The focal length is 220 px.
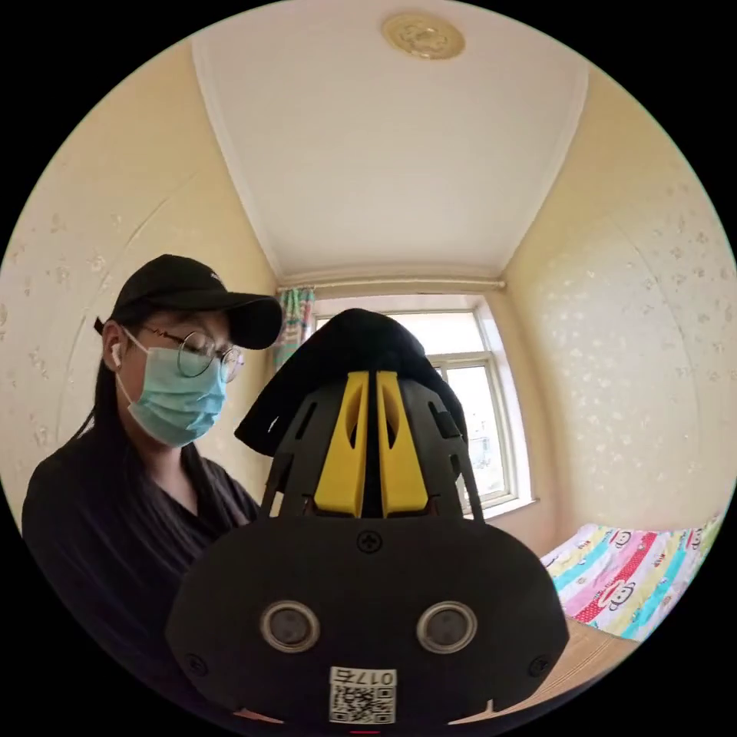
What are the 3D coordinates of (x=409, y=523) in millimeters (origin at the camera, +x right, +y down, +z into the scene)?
(10, 38, 48)

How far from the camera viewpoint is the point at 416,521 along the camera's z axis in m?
0.05

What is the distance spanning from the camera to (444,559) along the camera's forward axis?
0.04 metres

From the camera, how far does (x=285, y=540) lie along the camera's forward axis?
43 millimetres

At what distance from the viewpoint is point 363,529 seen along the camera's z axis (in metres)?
0.05

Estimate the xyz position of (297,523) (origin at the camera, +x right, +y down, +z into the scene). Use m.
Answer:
(-0.019, 0.038, 0.047)

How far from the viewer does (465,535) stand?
44 mm

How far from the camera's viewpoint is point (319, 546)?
1.68 inches

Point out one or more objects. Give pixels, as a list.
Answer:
- black pants (354, 342)
- colourful bedsheet (629, 575)
- window (467, 398)

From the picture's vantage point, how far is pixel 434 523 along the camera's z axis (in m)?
0.05

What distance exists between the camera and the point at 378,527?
0.156ft
